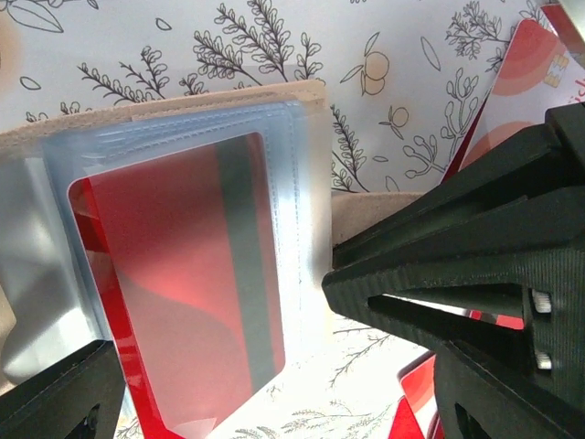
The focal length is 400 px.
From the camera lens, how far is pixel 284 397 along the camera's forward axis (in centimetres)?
16.7

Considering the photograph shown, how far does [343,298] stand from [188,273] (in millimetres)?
56

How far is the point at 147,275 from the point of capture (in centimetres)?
9.9

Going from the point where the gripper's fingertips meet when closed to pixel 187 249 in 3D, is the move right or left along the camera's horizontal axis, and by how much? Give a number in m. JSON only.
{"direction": "left", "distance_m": 0.025}

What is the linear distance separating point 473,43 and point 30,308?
0.16 m

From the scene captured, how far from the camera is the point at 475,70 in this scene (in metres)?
0.15

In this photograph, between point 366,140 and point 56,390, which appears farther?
point 366,140

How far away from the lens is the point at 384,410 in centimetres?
19.4

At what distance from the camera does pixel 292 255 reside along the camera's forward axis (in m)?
0.13

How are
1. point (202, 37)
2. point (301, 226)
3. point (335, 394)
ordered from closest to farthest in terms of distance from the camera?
point (202, 37) → point (301, 226) → point (335, 394)

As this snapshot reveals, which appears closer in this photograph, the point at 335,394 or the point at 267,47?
the point at 267,47

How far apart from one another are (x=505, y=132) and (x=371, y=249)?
7.6cm

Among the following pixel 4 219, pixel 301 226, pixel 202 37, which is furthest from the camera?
pixel 301 226

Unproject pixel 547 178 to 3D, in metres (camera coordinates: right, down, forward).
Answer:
(0.070, -0.011, 0.112)

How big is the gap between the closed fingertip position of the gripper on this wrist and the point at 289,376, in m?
0.07

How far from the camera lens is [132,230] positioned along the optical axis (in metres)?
0.09

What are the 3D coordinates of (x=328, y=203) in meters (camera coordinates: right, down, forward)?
(0.012, -0.005, 0.135)

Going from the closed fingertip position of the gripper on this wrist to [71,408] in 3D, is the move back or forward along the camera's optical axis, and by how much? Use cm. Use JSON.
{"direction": "back", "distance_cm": 2.4}

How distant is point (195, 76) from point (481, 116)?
0.11 meters

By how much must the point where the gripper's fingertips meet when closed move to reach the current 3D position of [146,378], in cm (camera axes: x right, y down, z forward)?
(-3.7, 0.9, 1.1)

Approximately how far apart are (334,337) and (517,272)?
88 millimetres

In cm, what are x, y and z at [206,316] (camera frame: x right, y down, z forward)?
(-2.5, 2.8, 11.4)

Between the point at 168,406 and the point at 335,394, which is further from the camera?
the point at 335,394

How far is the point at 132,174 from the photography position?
91mm

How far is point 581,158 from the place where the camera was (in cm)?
10.1

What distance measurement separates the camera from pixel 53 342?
106 millimetres
